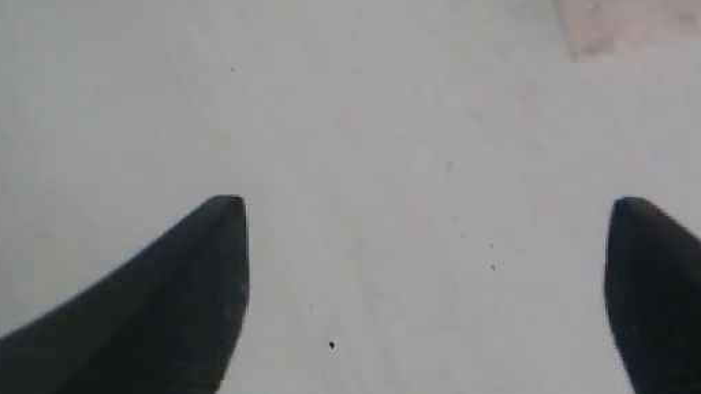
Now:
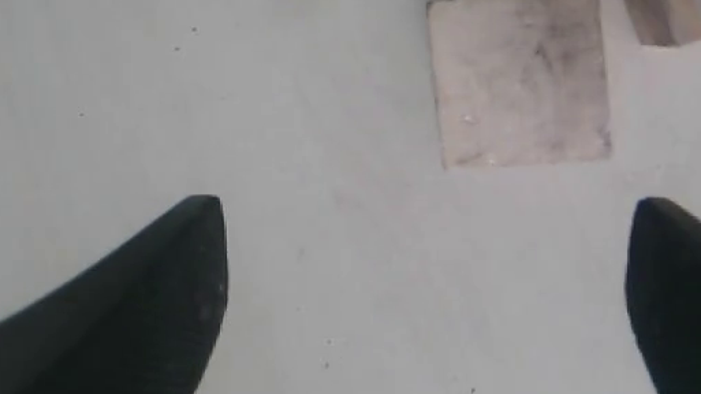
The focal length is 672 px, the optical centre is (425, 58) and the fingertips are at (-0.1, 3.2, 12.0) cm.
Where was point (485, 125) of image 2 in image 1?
[609, 9]
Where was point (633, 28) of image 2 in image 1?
out of view
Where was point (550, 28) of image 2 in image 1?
out of view
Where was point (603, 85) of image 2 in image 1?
out of view
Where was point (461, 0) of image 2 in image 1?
out of view
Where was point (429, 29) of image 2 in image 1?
out of view
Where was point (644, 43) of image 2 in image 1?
out of view
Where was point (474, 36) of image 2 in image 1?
out of view
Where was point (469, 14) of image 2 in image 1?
out of view
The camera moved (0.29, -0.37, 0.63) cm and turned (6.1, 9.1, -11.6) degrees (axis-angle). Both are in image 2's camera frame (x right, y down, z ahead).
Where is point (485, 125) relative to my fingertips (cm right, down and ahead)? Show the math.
In image 1: (609, 9)
Lens distortion: small
Corrected for the turn = (609, 9) rotated by (-6.1, -9.1, 11.6) degrees = (498, 107)
Parallax in y = 107 - 125 = -18 px
Pixels from centre = 107 - 58 = 49 px
Depth = (focal length × move down - pixels from centre × move ahead) / parallax = (672 × (-0.37) - 49 × 0.63) / (-18) = (-248.64 - 30.87) / (-18) = -279.51 / (-18) = 15.5 cm
Right of the camera = (x - centre x) × depth / focal length = (485 - 425) × 15.5 / 672 = 1.4 cm
Down from the camera = (y - centre y) × depth / focal length = (125 - 58) × 15.5 / 672 = 1.5 cm
Offset = (right, down, depth) - fingertips = (1.4, 1.5, 15.5) - (-0.1, 3.2, 12.0) = (1.5, -1.7, 3.5) cm
Between the fingers? no
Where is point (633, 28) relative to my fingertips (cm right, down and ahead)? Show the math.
In image 1: out of view, so can't triangulate
Depth ≈ 18.5 cm
Right of the camera = (x - centre x) × depth / focal length = (633 - 425) × 18.5 / 672 = 5.7 cm
Down from the camera = (y - centre y) × depth / focal length = (28 - 58) × 18.5 / 672 = -0.8 cm
Offset = (right, down, depth) - fingertips = (5.7, -0.8, 18.5) - (-0.1, 3.2, 12.0) = (5.8, -4.0, 6.5) cm
Between the fingers? no
